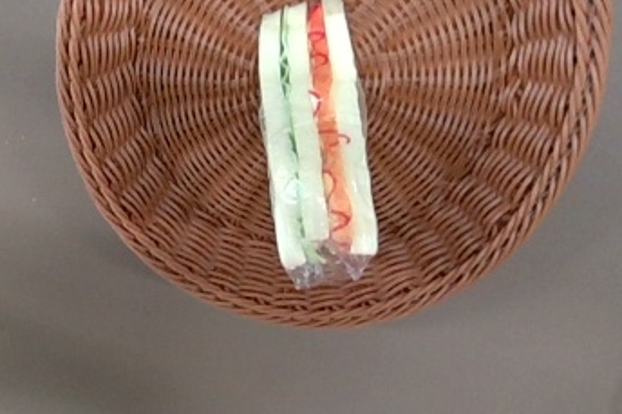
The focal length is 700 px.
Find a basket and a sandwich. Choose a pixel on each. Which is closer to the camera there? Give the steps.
Basket: at (154, 4), depth ~ 41.5 cm
Sandwich: at (315, 149), depth ~ 35.6 cm
Compare the depths: 35.6 < 41.5
Closer to the camera: sandwich
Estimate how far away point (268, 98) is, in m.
0.370
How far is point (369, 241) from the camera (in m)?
0.346
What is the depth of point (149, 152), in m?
0.449
